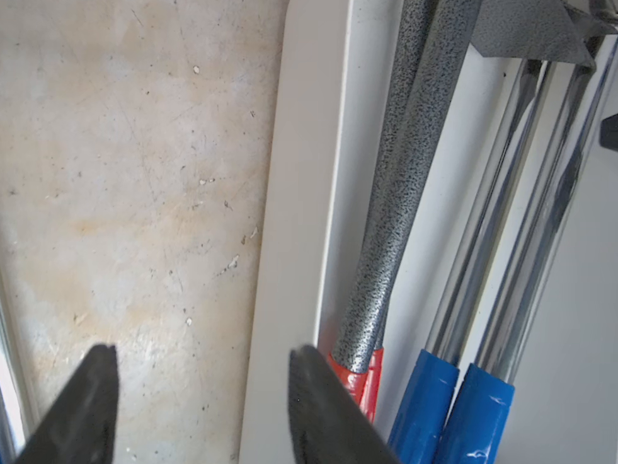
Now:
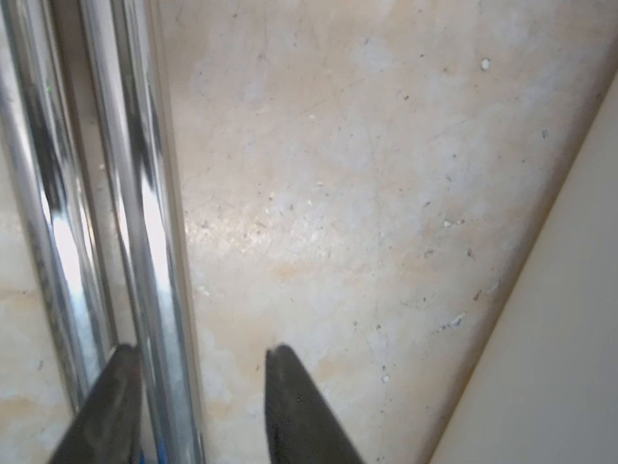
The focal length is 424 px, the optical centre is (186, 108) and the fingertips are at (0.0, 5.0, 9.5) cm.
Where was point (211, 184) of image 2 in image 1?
[15, 160]
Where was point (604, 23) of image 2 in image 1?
[267, 42]
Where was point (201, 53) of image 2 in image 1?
out of view
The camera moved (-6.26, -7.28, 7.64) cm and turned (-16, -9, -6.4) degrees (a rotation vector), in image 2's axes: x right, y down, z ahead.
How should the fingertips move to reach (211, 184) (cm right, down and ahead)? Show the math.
Match in image 1: (15, 160)
Lens distortion: small
With the camera's turn undone = (15, 160) rotated by (16, 9, 6.4) degrees = (89, 26)
Parallax in y = 26 - 184 = -158 px
Pixels from centre = 26 - 108 = -82 px
Depth = (focal length × move down - pixels from centre × move ahead) / parallax = (424 × (-7.28) - (-82) × 7.64) / (-158) = (-3086.72 - (-626.48)) / (-158) = -2460.24 / (-158) = 15.6 cm
Right of the camera ≈ 0.9 cm
Down from the camera ≈ 2.6 cm
From the fingertips = (right, down, depth) - fingertips = (0.9, 2.6, 15.6) - (0.0, 5.0, 9.5) = (0.9, -2.4, 6.1) cm
Between the fingers? no
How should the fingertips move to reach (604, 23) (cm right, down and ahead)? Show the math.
Match in image 1: (267, 42)
Lens distortion: small
With the camera's turn undone = (267, 42) rotated by (16, 9, 6.4) degrees = (365, -80)
Parallax in x = 365 - 604 = -239 px
Pixels from centre = 365 - 186 = 179 px
Depth = (focal length × move right - pixels from centre × move ahead) / parallax = (424 × (-6.26) - 179 × 7.64) / (-239) = (-2654.24 - 1367.56) / (-239) = -4021.8 / (-239) = 16.8 cm
Right of the camera ≈ 16.6 cm
Down from the camera ≈ -3.2 cm
From the fingertips = (right, down, depth) - fingertips = (16.6, -3.2, 16.8) - (0.0, 5.0, 9.5) = (16.6, -8.2, 7.3) cm
Between the fingers? no
